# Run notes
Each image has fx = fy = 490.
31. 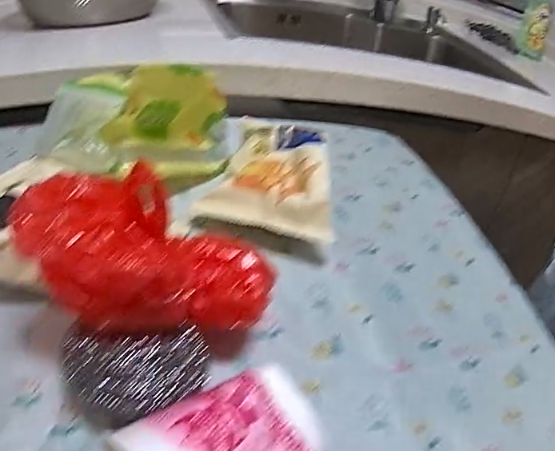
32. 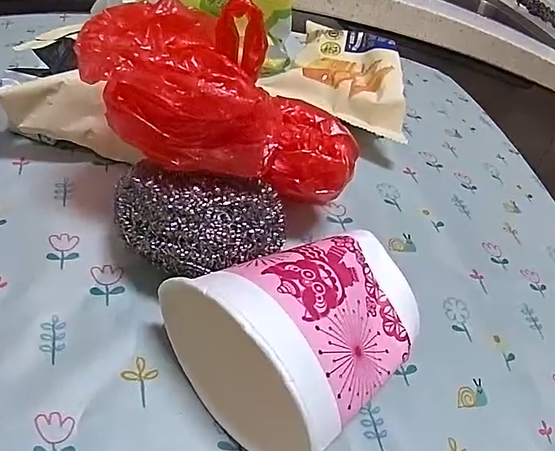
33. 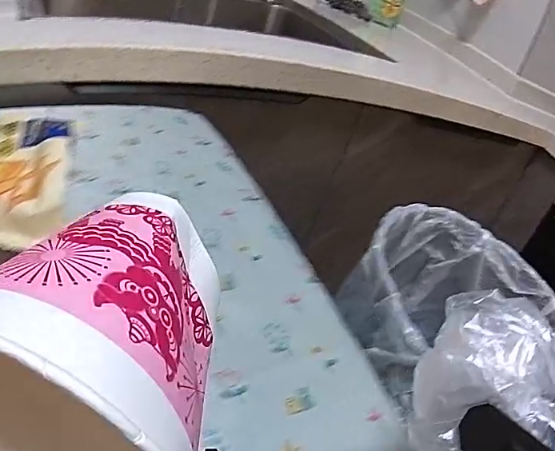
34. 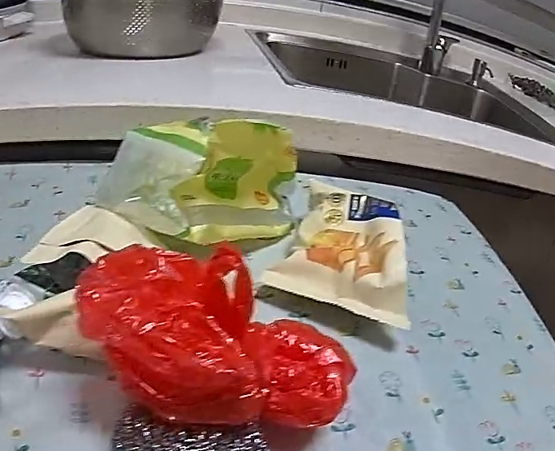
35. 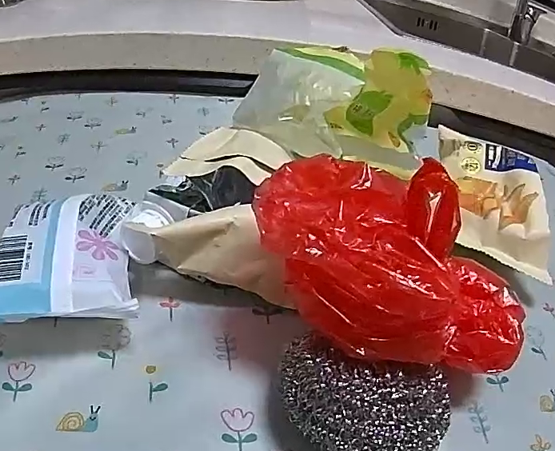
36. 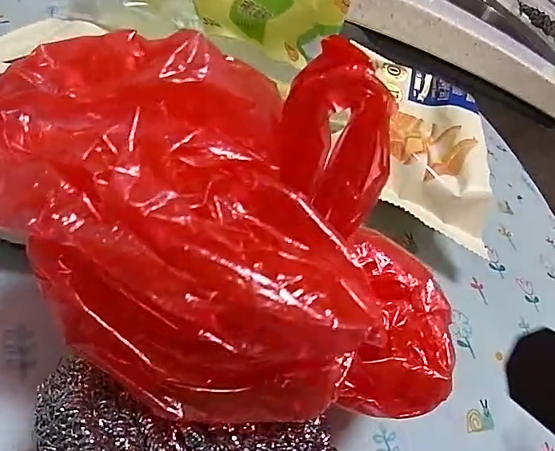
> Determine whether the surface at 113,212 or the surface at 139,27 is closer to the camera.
the surface at 113,212
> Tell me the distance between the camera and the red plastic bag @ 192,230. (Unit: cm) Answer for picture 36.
about 8.0 cm
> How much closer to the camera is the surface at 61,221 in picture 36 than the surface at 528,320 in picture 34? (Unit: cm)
32.3 cm
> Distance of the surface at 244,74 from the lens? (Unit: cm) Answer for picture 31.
about 54.6 cm
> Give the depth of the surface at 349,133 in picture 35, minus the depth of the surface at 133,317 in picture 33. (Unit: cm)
22.5 cm
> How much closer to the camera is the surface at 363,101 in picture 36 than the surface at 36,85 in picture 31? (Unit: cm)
39.7 cm
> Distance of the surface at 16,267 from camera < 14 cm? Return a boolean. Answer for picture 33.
true
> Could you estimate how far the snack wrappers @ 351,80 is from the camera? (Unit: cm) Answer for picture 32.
about 34.4 cm
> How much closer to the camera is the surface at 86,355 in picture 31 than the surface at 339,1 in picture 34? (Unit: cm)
83.2 cm
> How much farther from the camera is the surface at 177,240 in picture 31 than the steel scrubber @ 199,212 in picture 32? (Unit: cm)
5.7 cm
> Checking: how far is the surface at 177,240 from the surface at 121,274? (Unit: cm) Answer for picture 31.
about 4.8 cm
